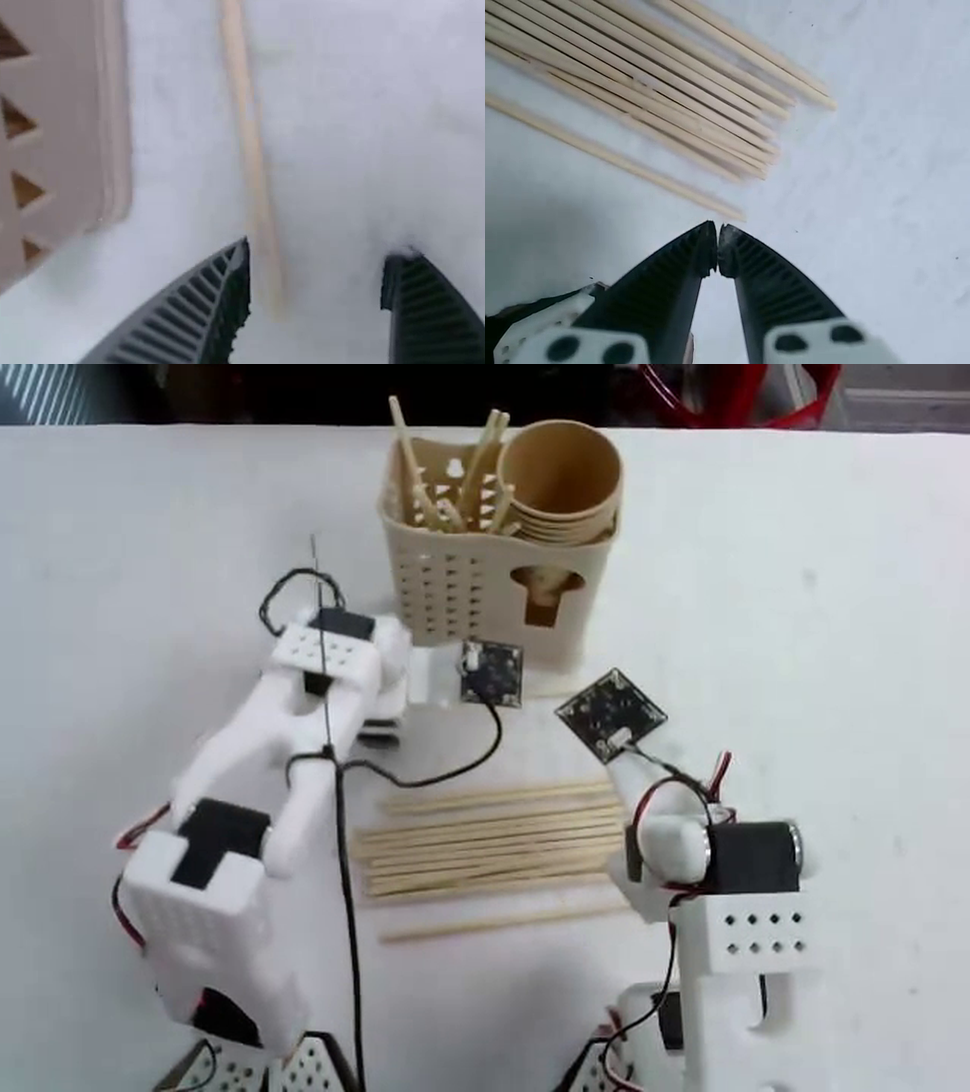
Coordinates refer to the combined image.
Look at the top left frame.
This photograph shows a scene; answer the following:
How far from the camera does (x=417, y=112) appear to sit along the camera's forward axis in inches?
4.45

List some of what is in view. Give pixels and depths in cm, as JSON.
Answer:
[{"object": "single wooden chopstick", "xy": [244, 119], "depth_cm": 12.6}, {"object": "basket", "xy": [26, 65], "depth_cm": 11.6}, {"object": "table", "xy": [417, 76], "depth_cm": 11.0}]

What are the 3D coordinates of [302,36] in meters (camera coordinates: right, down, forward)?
(0.014, -0.035, 0.114)

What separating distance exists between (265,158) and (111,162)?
4.7 cm

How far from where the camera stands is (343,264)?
0.135m

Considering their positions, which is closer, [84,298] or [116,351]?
[116,351]

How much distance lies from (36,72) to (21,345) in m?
0.118

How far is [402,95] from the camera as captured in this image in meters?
0.113

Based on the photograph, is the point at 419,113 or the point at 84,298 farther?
the point at 84,298

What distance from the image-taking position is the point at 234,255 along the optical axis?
0.407ft

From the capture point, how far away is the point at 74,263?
0.165 metres

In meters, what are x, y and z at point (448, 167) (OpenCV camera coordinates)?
(0.051, -0.004, 0.116)

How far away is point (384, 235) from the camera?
128 millimetres

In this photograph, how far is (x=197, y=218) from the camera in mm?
145

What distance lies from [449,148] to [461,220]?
20 mm

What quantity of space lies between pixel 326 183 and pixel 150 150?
0.052 meters

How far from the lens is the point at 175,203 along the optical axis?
5.71 inches
